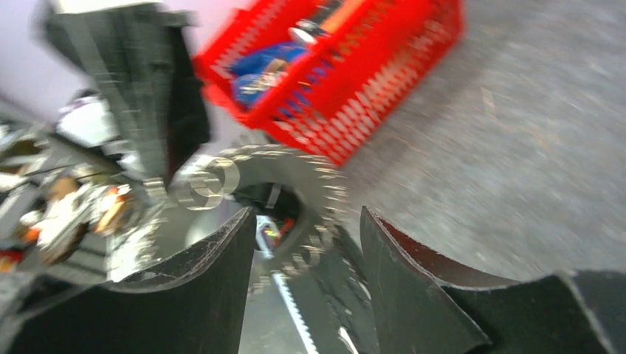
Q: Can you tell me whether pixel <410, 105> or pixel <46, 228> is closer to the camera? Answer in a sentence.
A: It's pixel <410, 105>.
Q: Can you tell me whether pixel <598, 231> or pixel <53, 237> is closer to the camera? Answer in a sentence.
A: It's pixel <598, 231>.
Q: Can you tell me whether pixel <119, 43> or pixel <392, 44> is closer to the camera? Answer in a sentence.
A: It's pixel <119, 43>.
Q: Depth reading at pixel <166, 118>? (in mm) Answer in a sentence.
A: I'd estimate 213 millimetres.
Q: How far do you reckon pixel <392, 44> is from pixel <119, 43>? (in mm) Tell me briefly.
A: Around 417 millimetres.
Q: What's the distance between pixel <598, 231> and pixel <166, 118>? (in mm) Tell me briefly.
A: 465 millimetres or so.
